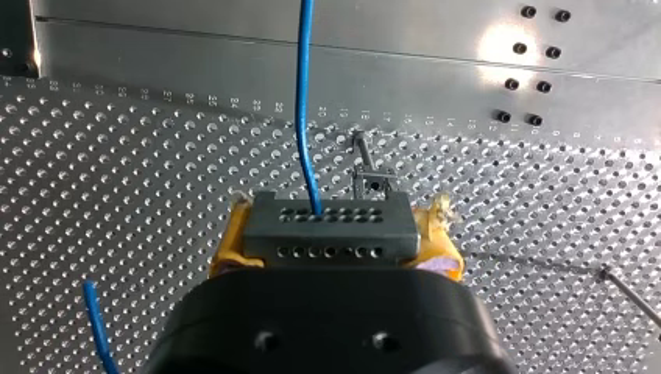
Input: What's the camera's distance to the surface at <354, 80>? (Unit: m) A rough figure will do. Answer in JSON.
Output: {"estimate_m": 0.44}
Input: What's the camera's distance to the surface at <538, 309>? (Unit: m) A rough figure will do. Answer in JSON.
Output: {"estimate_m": 0.55}
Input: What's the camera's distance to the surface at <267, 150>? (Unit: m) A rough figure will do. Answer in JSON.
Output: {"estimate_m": 0.47}
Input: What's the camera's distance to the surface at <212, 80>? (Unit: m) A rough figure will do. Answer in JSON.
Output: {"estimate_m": 0.44}
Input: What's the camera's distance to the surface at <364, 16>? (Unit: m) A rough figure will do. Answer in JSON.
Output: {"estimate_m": 0.42}
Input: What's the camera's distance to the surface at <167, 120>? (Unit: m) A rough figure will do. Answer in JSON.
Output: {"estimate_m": 0.46}
